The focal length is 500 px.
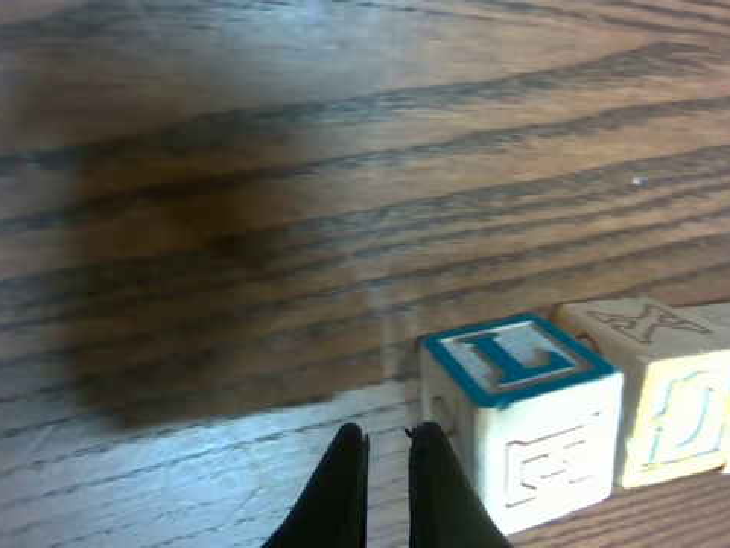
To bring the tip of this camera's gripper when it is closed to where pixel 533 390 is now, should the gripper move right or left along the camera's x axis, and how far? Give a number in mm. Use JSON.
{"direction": "right", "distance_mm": 28}

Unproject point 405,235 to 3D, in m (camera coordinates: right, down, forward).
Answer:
(0.008, -0.008, 0.101)

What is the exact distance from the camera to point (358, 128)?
0.303ft

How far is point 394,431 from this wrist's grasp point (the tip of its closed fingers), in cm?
2.1

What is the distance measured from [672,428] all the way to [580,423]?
0.024 meters

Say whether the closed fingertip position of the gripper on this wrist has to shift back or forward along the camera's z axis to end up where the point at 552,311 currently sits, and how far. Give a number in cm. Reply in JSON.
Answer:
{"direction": "forward", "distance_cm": 2.3}

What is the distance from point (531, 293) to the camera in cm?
11.5

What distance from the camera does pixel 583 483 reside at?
9.3 centimetres

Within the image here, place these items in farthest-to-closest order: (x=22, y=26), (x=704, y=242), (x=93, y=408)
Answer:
(x=704, y=242) > (x=93, y=408) > (x=22, y=26)

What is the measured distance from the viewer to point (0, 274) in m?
0.083

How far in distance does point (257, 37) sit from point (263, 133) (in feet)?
0.051

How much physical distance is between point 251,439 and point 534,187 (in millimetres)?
82

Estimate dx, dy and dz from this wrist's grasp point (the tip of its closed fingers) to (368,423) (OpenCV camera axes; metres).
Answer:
(-0.001, 0.000, 0.018)

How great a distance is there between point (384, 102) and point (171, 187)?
4.1 cm

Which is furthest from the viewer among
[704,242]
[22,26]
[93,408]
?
[704,242]

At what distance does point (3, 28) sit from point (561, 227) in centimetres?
10.8

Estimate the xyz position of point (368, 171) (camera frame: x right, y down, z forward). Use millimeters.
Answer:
(1, -20, 95)

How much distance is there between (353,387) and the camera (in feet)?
0.358

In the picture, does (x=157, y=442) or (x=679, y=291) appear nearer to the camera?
(x=157, y=442)

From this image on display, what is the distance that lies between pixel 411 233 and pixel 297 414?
0.151 ft

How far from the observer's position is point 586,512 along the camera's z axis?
14.5 cm

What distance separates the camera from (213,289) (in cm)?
9.4

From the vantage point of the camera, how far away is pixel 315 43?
3.38 inches

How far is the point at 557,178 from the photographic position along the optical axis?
107 millimetres

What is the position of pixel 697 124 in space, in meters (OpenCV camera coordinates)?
(0.079, -0.035, 0.113)
